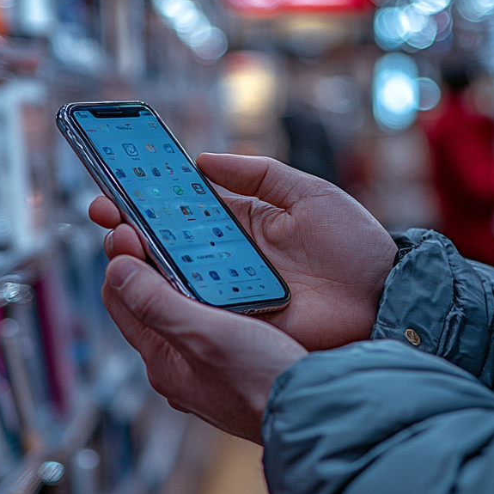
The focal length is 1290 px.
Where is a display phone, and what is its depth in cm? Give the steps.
Pixel: (172, 206)
Endpoints: (81, 104), (265, 312)
Size in pixels = sqrt((265 - 81)^2 + (312 - 104)^2) = 278 px
True size ≈ 13.5 cm
Distance from the camera = focal length * true size / size in pixels = 1290 * 13.5 / 278 = 62.6 cm
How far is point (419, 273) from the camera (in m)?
0.613
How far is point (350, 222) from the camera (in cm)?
63.9
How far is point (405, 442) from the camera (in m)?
0.474
